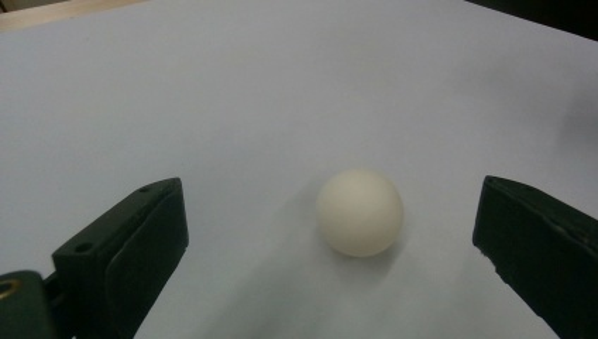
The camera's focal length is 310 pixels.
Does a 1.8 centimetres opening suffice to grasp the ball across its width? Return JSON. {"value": false}
